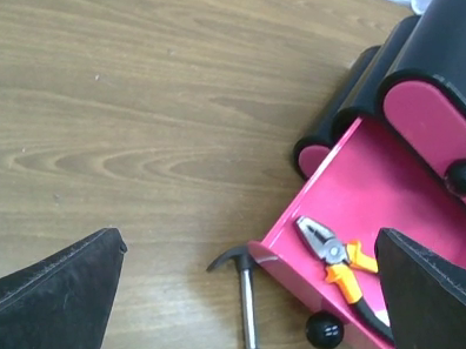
(1) distance camera the black knob located at (x=324, y=330)
Solution: about 0.351 meters
(2) how far from the orange-and-black pliers located at (x=341, y=257) are the gripper tips right now
Solution: about 0.249 meters
(3) is the gripper right of the black knob located at (x=324, y=330)
Solution: no
